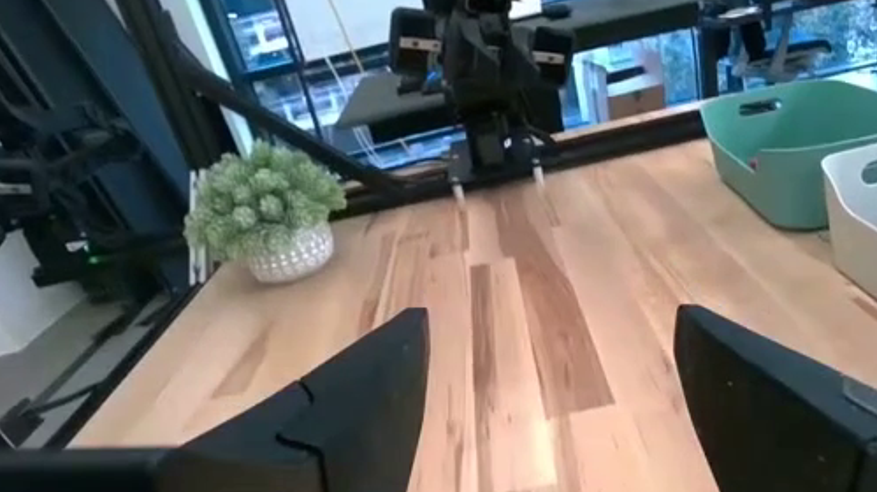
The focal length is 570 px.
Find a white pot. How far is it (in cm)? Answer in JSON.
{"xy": [292, 264], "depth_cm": 58.8}
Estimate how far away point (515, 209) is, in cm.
66.2
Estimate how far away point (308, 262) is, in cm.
59.7
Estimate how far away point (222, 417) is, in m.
0.417
